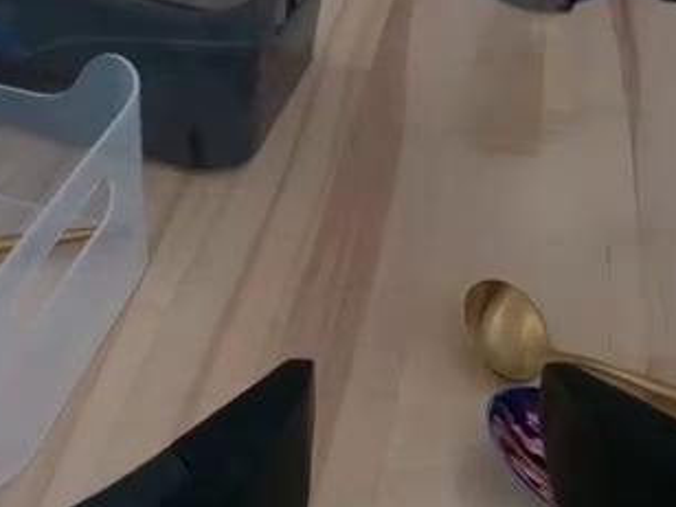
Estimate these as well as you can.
* **distance camera to the surface at <187, 387>:** 25 cm
* **estimated depth of the surface at <549, 358>:** 26 cm
* **estimated depth of the surface at <578, 268>:** 30 cm
* **spatial distance the surface at <578, 268> to the surface at <437, 154>:** 9 cm
